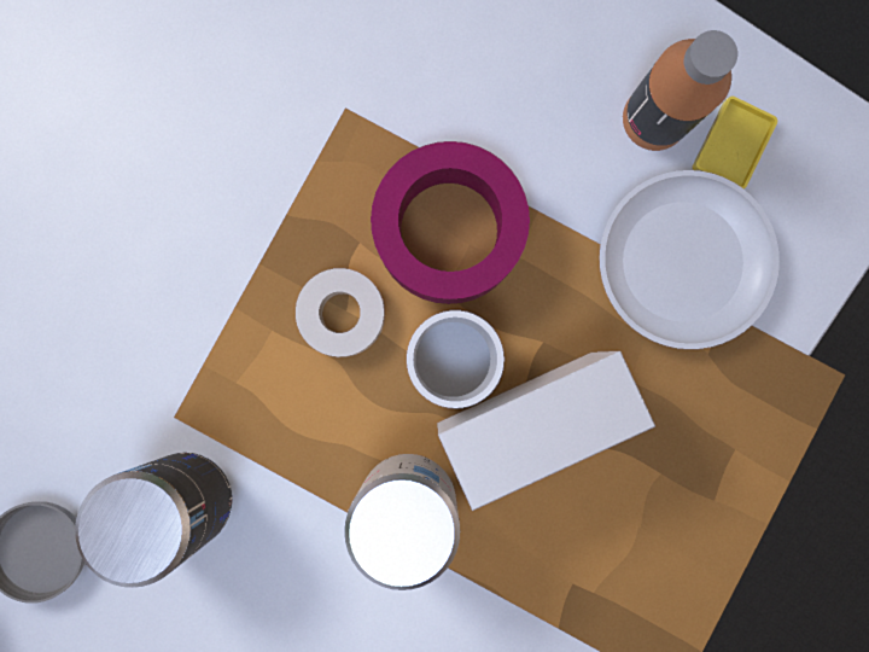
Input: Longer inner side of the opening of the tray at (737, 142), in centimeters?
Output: 6
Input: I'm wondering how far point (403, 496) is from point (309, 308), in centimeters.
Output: 17
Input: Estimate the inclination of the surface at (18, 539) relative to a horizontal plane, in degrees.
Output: 0
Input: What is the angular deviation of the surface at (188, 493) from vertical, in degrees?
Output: 0
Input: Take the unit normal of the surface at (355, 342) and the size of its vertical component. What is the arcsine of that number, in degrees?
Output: 90
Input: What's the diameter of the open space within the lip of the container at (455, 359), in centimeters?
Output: 6
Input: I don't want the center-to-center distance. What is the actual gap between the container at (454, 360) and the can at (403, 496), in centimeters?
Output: 4
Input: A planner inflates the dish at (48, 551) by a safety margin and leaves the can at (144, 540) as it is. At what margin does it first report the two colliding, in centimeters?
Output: 4
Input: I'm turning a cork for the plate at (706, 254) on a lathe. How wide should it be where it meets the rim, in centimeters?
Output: 13
